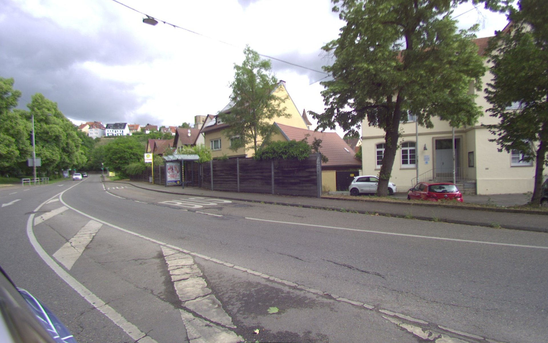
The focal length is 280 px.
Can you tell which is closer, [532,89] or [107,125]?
[532,89]

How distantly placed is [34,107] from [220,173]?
165 ft

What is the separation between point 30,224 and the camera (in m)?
8.83

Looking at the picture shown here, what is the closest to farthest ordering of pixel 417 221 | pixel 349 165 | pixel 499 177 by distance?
pixel 417 221 → pixel 499 177 → pixel 349 165

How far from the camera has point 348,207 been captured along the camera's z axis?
10.1 metres

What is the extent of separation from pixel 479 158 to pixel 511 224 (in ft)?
51.0

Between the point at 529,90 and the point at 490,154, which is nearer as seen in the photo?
the point at 529,90

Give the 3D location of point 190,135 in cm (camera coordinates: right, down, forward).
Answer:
(-1608, -683, 5767)

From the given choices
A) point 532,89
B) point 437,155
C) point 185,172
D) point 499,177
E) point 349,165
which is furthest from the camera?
point 349,165

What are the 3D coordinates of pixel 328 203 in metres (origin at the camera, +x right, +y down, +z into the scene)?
(2.42, 1.30, 11.61)

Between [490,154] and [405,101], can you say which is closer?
[405,101]

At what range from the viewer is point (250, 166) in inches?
661

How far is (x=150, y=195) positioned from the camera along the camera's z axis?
20.0m

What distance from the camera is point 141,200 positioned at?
55.6 feet

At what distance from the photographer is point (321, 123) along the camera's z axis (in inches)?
592

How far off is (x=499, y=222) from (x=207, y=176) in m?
17.4

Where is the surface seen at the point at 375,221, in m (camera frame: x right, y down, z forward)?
(3.05, 1.43, 8.25)

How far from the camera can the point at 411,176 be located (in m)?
23.4

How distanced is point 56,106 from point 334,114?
65321 millimetres

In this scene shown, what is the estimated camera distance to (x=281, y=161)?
14926 mm

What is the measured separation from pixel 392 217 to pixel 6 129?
43.5 metres

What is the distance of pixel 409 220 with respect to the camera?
8191 millimetres

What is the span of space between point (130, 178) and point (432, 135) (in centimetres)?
4353
